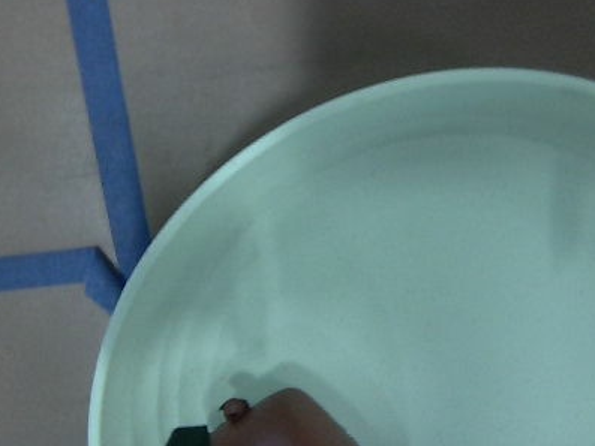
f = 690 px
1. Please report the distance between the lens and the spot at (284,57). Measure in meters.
0.185
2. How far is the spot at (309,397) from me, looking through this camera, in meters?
0.195
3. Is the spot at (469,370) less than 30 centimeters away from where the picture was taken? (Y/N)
Y
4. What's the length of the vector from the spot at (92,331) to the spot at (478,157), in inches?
4.7
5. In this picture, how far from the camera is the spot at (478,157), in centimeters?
18.6
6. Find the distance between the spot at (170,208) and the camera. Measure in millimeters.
194
